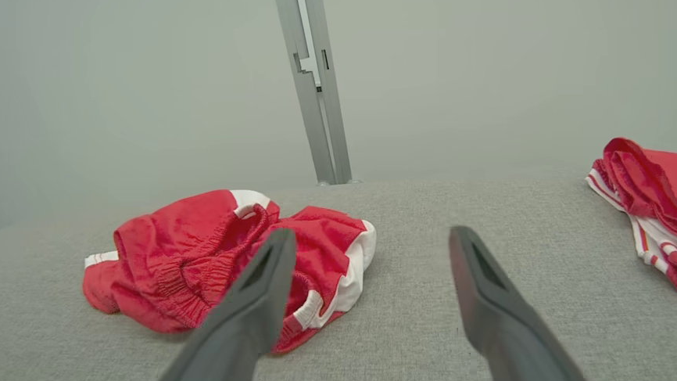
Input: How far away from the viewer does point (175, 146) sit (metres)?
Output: Looks like 0.875 m.
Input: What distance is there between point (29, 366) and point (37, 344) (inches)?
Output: That's roughly 1.0 in.
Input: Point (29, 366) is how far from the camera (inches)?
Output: I'd say 11.5 in.
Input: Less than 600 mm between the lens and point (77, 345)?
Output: Yes.
